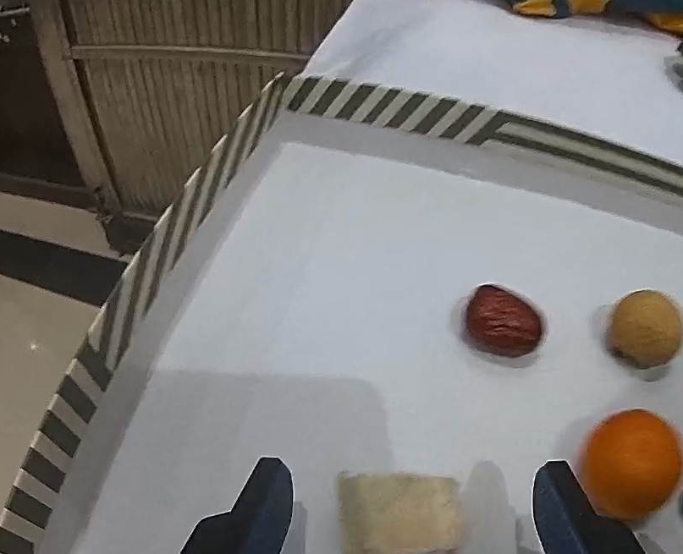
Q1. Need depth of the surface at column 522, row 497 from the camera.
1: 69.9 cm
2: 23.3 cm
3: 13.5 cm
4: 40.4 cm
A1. 3: 13.5 cm

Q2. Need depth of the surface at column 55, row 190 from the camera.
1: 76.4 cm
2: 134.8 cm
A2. 2: 134.8 cm

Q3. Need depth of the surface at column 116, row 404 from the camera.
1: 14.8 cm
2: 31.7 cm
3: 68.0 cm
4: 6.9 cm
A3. 1: 14.8 cm

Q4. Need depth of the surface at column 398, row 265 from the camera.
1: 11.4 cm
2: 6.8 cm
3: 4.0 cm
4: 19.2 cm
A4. 4: 19.2 cm

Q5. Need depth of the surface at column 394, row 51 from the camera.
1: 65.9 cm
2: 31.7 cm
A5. 2: 31.7 cm

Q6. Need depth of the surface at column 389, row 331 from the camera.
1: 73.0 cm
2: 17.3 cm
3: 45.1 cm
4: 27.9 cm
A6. 2: 17.3 cm

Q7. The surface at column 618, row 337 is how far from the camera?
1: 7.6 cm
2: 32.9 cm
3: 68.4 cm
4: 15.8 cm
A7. 4: 15.8 cm

